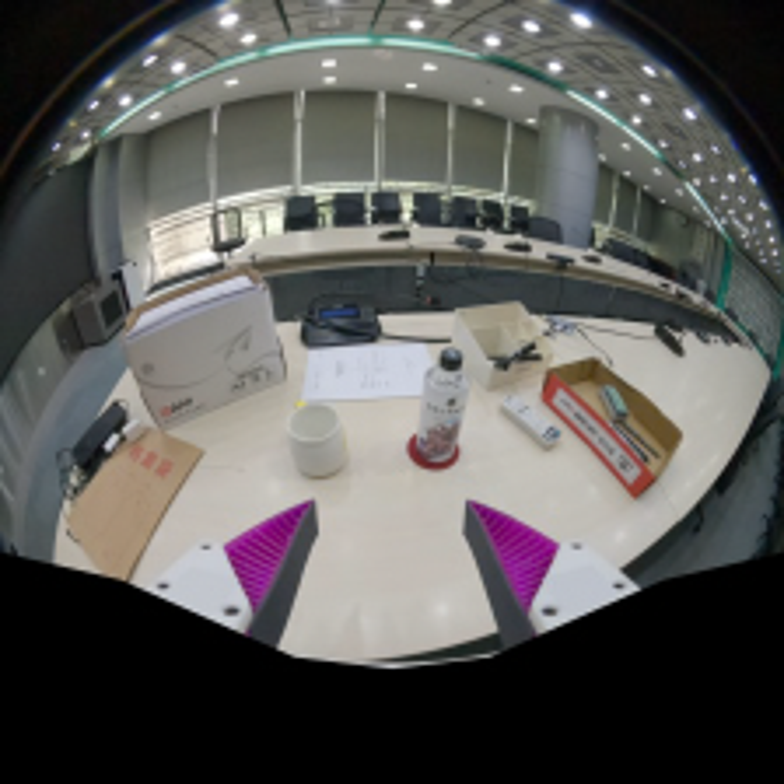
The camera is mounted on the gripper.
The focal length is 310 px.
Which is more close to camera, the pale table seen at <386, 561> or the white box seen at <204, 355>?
The pale table
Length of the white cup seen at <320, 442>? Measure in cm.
11.6 cm
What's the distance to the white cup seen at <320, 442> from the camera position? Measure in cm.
41.4 cm
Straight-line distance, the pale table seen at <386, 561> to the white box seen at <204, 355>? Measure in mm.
469 mm
